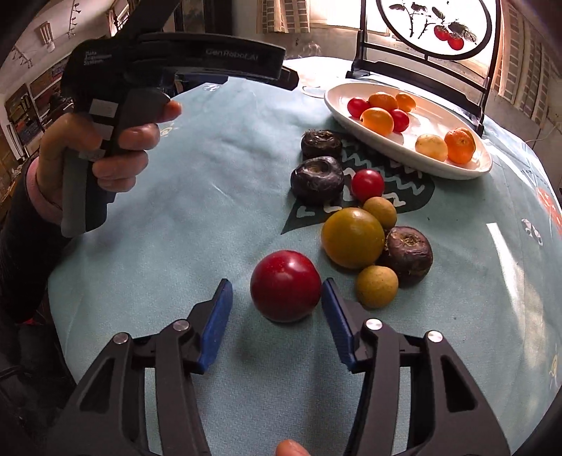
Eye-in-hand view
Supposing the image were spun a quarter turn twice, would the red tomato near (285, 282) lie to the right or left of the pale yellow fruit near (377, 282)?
Right
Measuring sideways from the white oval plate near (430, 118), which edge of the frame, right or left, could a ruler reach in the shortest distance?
Right
